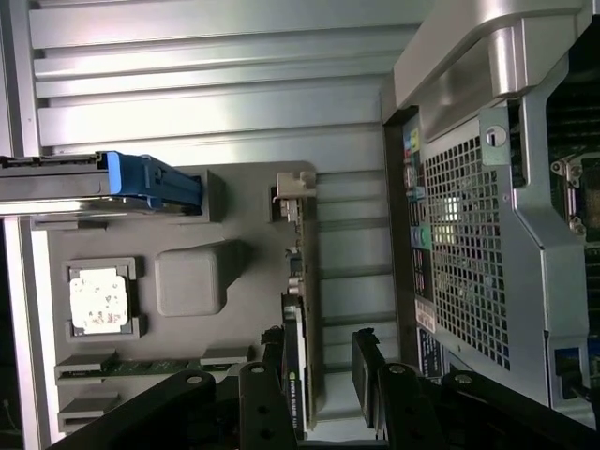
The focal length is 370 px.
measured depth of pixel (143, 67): 0.30 m.
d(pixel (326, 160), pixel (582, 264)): 0.20 m.
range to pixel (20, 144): 0.30 m.
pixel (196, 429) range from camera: 0.09 m.
